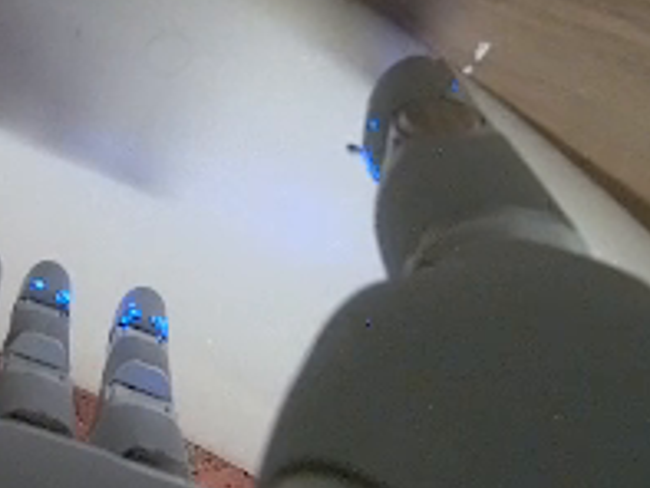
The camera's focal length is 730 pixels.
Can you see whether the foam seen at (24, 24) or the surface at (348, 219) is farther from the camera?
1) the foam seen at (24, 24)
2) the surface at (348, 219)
2

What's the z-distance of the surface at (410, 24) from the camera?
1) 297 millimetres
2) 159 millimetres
2

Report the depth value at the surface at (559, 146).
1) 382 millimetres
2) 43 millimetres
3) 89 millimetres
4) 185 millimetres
4

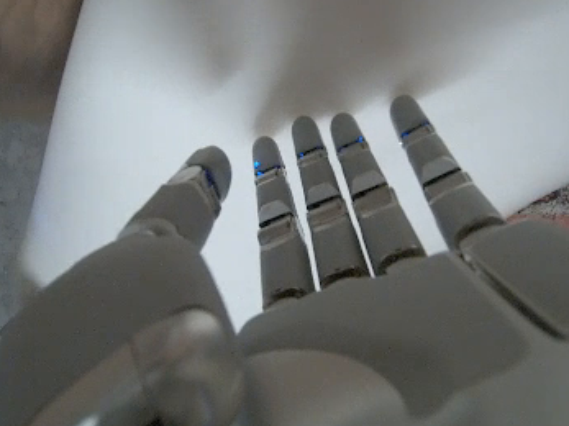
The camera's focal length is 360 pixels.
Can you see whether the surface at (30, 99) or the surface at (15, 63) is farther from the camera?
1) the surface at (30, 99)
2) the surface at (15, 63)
1

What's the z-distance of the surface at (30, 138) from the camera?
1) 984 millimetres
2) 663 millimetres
2

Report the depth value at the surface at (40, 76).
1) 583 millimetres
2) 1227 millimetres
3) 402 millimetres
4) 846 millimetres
3

